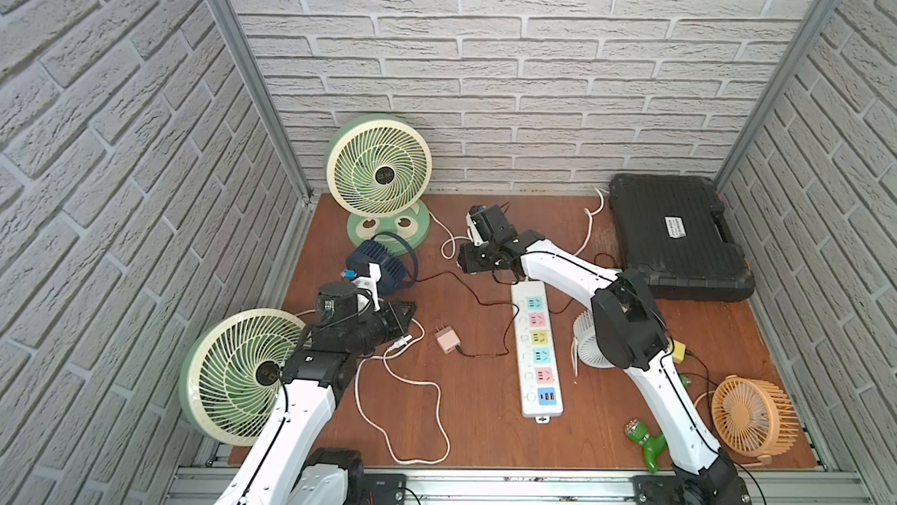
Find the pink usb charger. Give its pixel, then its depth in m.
(447, 337), 0.926 m
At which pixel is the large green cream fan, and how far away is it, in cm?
(232, 373), 72.2 cm
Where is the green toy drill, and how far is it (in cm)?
(632, 426), 80.5 cm
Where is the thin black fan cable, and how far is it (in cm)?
(435, 276), 102.0 cm
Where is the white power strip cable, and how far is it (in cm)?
(594, 213), 118.9 cm
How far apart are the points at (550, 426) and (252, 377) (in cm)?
55.3
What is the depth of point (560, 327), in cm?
97.2
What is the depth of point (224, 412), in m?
0.723
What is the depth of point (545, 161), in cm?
117.8
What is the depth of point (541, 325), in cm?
93.8
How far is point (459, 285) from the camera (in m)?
1.025
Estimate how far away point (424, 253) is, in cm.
109.5
